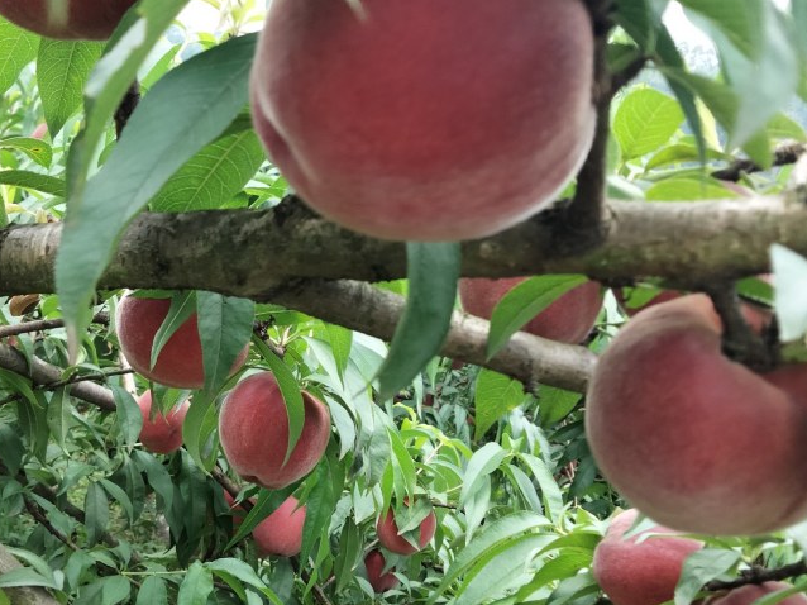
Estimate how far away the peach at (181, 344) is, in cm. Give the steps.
Edge pixels: (163, 297), (163, 386)
Physical size ≈ 7.2 cm
Size in the image = 386 − 297 = 89 px
Focal length ≈ 970 px
Depth = focal length × physical size / size in the image = 970 × 7.2 / 89 = 78.5 cm
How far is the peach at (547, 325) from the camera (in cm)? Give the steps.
Edge pixels: (459, 299), (601, 307)
Physical size ≈ 9.0 cm
Size in the image = √((601 − 459)² + (307 − 299)²) = 142 px
Depth = focal length × physical size / size in the image = 970 × 9.0 / 142 = 61.5 cm
